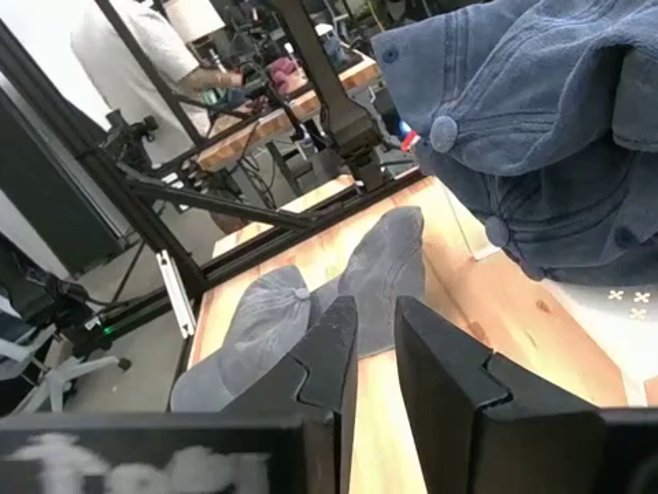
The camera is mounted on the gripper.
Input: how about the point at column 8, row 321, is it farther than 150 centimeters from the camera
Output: Yes.
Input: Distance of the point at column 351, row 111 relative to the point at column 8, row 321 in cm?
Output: 259.9 centimeters.
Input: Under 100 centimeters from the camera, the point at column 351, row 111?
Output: Yes.
